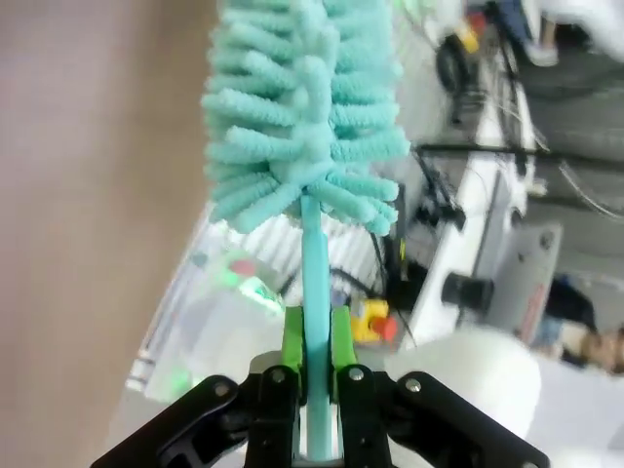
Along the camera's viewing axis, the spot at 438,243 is 74.5 cm out.
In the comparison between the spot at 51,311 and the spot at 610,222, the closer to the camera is the spot at 51,311.
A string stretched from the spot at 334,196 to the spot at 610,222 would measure 289.1 cm.
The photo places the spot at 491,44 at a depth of 81.2 cm.
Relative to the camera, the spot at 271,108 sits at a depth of 11.5 cm.
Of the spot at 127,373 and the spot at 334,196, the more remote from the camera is the spot at 127,373.
